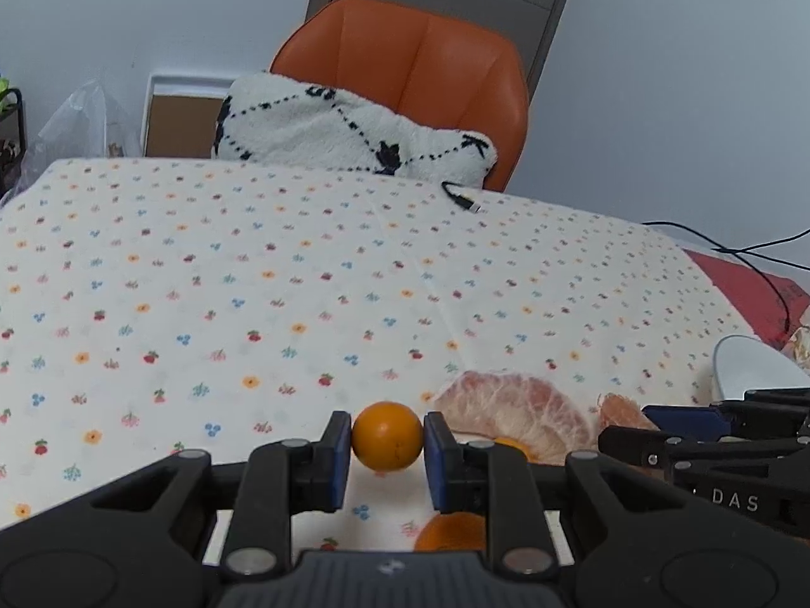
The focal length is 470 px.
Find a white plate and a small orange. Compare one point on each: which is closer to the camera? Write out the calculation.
White plate: at (745, 364), depth ≈ 30.3 cm
Small orange: at (386, 430), depth ≈ 14.6 cm
Comparison: 14.6 < 30.3
Closer to the camera: small orange
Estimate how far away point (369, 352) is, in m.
0.26
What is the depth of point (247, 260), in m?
0.29
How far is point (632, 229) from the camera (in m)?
0.52
